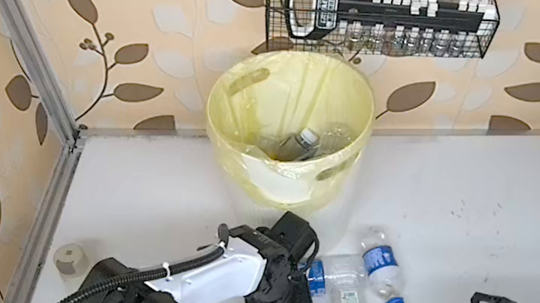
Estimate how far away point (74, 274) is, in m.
0.909
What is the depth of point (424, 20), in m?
0.837
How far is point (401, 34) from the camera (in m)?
0.890
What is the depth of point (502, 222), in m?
1.085
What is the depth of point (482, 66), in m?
1.129
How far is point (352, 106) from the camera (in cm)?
94.2
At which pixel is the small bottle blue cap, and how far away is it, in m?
(381, 265), 0.955 m
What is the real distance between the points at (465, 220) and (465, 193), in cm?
8.3
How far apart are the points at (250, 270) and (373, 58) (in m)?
0.633
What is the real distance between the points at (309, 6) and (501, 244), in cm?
56.0
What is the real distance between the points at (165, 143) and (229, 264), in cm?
66.1
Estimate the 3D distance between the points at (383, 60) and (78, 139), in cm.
70.1
